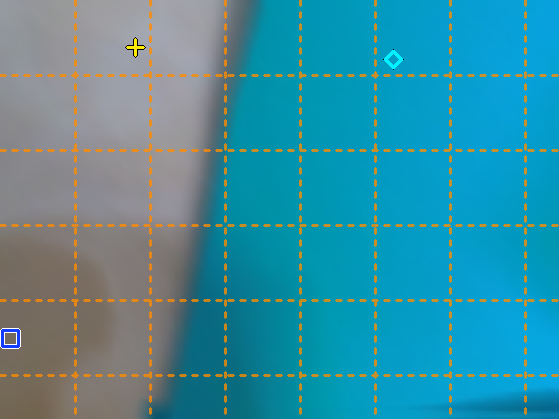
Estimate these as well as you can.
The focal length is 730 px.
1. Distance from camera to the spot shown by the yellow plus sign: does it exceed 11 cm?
Nope
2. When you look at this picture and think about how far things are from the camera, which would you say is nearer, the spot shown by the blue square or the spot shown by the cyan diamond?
The spot shown by the blue square
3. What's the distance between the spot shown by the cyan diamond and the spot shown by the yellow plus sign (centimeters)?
About 3.4 cm
